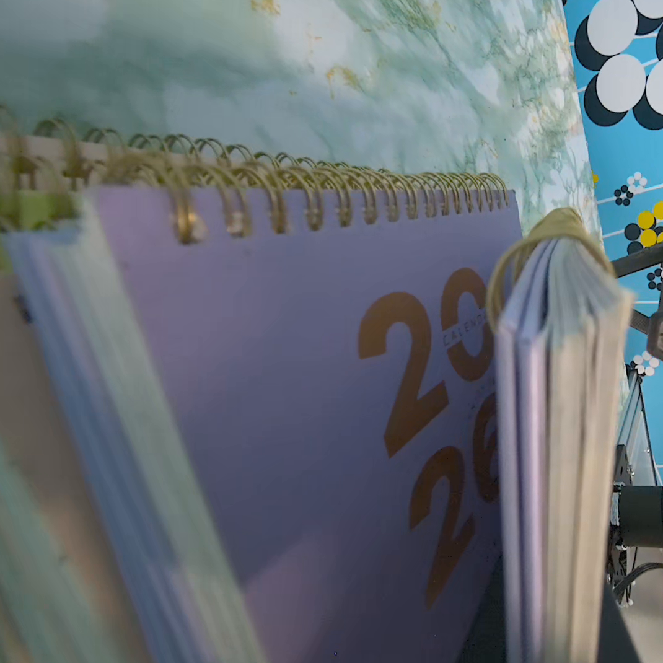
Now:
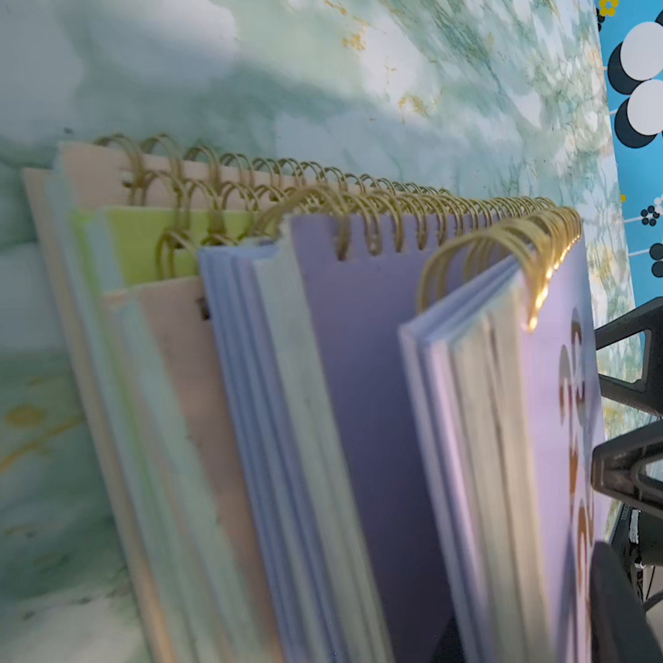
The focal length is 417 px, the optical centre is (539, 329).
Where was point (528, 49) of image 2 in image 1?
[482, 20]
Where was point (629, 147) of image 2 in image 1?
[599, 126]
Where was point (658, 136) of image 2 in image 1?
[628, 113]
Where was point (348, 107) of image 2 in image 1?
[261, 78]
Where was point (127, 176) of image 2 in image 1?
out of view
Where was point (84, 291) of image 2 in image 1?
out of view
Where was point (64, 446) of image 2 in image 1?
out of view
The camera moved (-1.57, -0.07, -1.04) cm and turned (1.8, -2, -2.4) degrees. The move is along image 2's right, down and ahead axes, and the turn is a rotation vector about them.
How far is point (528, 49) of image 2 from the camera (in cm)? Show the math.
Same point in image 1: (482, 20)
Lens distortion: small, but non-square pixels can throw off triangulation
Estimated depth ≈ 35.9 cm
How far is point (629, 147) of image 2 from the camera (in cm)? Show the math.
Same point in image 1: (599, 126)
Lens distortion: small, but non-square pixels can throw off triangulation
Estimated depth ≈ 72.1 cm
